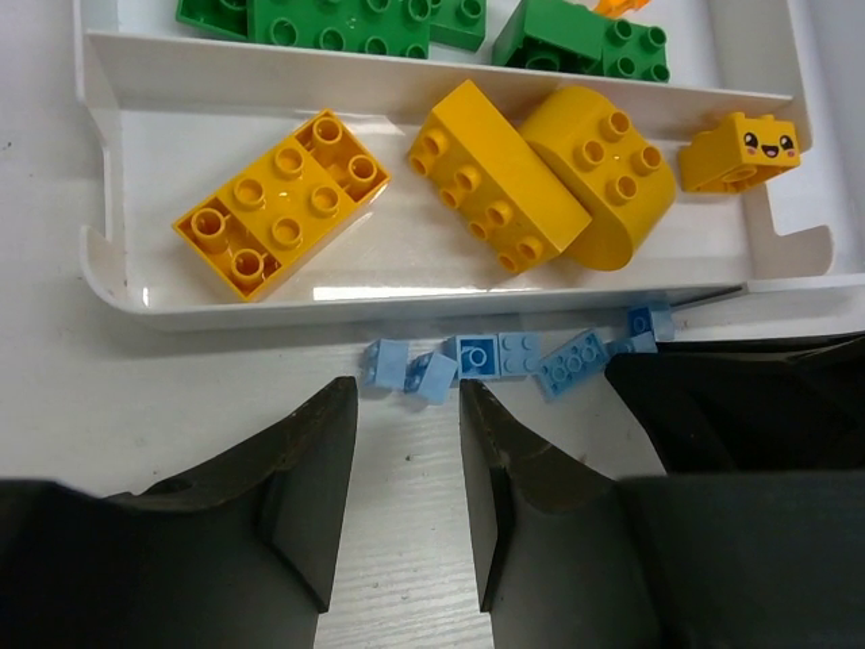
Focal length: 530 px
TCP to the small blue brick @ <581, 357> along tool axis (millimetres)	42
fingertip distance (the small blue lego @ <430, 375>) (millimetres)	28
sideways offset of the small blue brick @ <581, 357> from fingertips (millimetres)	right: 64
